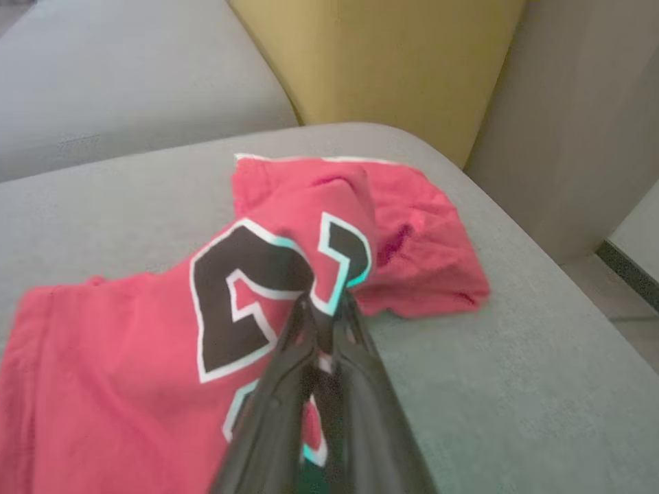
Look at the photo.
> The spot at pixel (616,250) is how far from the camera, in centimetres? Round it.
63
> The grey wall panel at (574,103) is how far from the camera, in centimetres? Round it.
48
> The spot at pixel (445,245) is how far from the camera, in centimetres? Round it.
23
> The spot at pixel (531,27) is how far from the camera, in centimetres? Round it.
52
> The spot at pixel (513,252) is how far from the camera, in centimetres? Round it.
28
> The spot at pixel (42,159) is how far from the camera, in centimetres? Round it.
44
